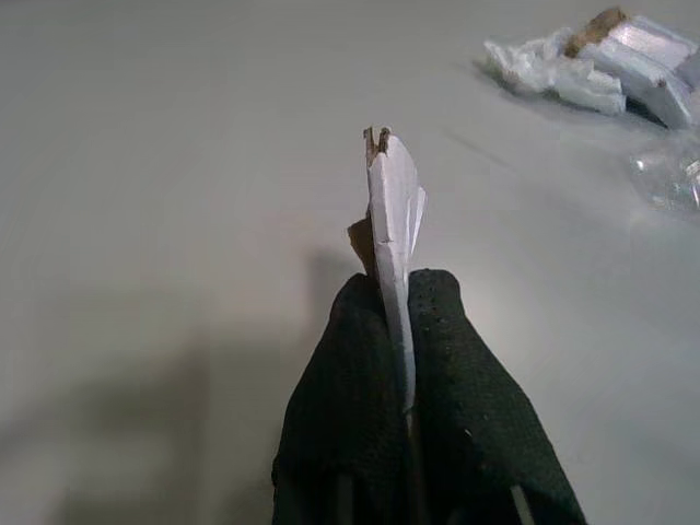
Query: Which one is deeper in the image, point (161, 469) or the thin white paper scrap seen at (394, 219)?
Result: point (161, 469)
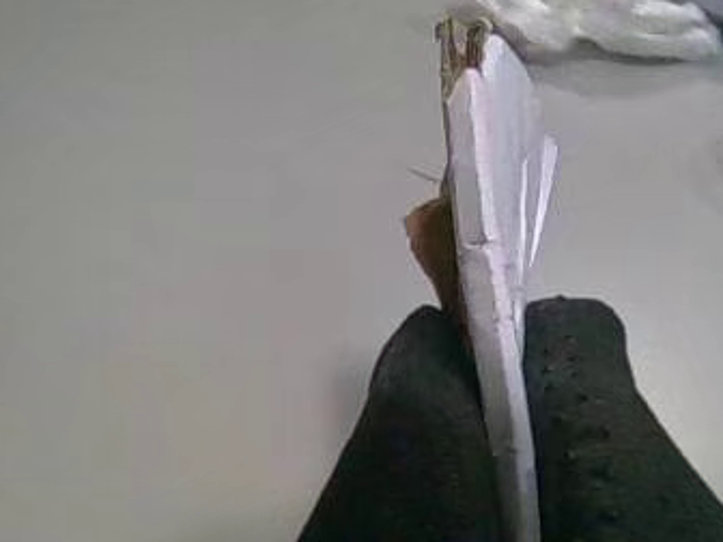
Query: Which one is deeper in the image, point (676, 31) or the white paper scrap seen at (489, 177)?
Result: point (676, 31)
